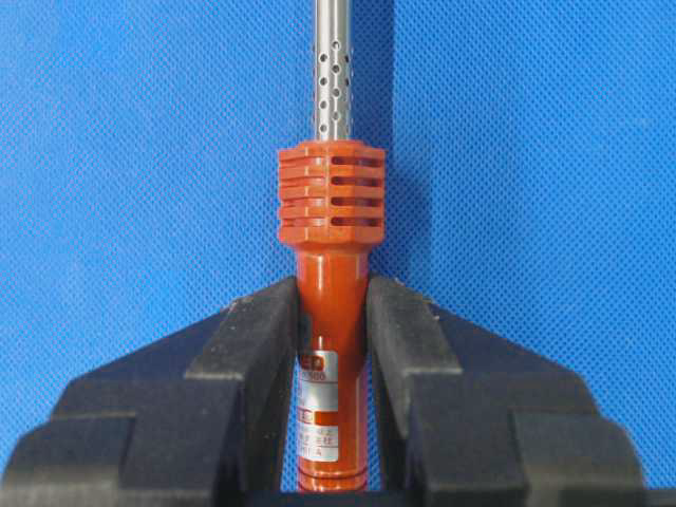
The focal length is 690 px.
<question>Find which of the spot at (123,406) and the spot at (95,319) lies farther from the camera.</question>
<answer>The spot at (95,319), by depth.</answer>
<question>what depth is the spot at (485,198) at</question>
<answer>Somewhere near 15.5 centimeters.</answer>
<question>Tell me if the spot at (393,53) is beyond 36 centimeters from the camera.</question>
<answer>nope</answer>
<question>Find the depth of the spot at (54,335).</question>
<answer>That's 16.3 centimeters.</answer>
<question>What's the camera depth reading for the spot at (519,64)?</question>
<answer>It's about 15.5 centimeters away.</answer>
